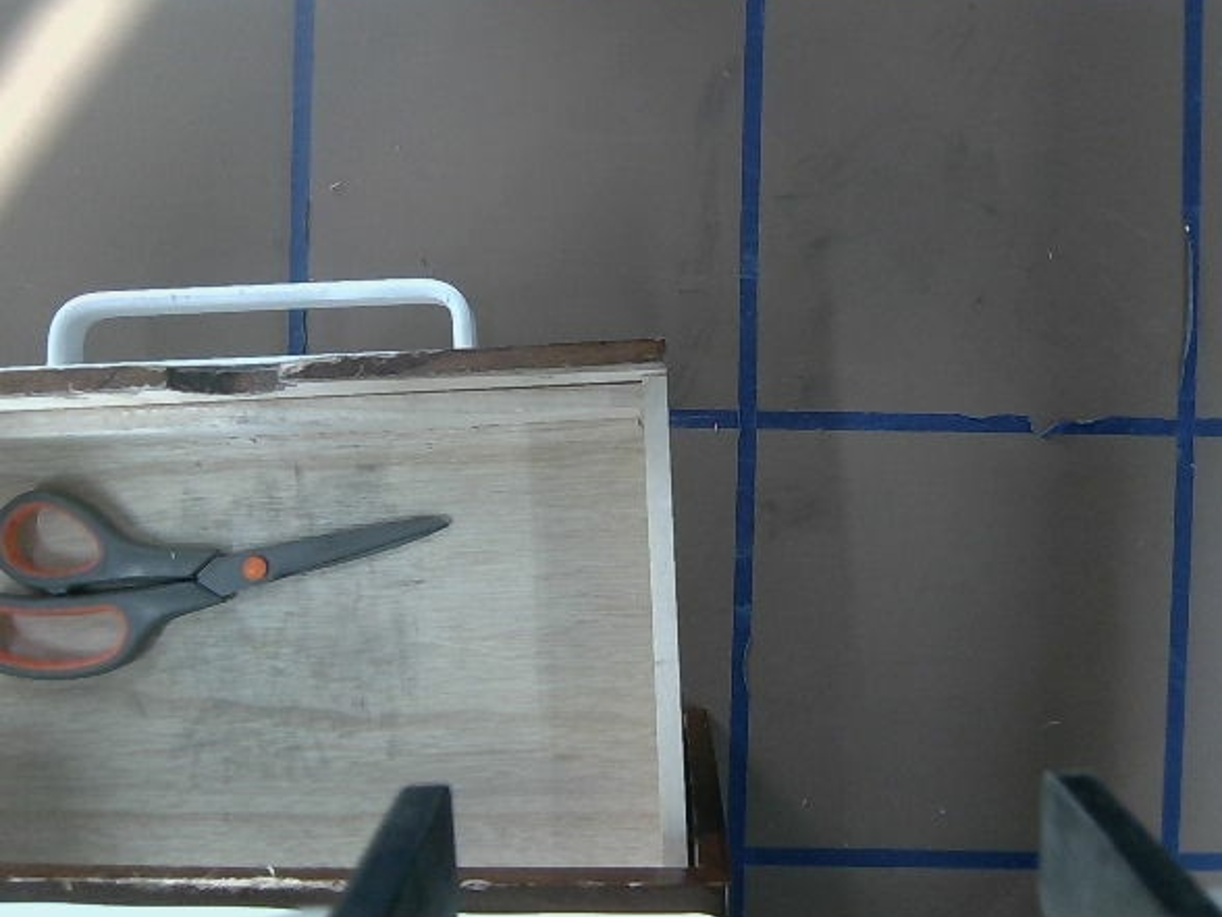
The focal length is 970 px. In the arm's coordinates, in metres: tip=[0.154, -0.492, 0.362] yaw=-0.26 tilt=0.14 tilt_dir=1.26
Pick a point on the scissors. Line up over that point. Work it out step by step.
Scissors: at (113, 589)
Where the gripper would land: (694, 581)
Offset right in the picture ≈ -0.242 m
Offset up in the picture ≈ 0.013 m
Picture right, in the arm's axes = (cos(yaw), sin(yaw)) = (cos(-0.26), sin(-0.26)) = (0.966, -0.257)
Picture up, in the arm's axes = (-sin(yaw), cos(yaw)) = (0.257, 0.966)
Move = offset right · picture right + offset up · picture up = -0.242 · (0.966, -0.257) + 0.013 · (0.257, 0.966) = (-0.230, 0.075) m
New position = tip + move = (0.154, -0.492) + (-0.230, 0.075) = (-0.076, -0.417) m
Length of the move = √((-0.230)² + 0.075²) = 0.242 m
Lined up already (within 0.02 m)? 0.242 ≥ 0.02, so no
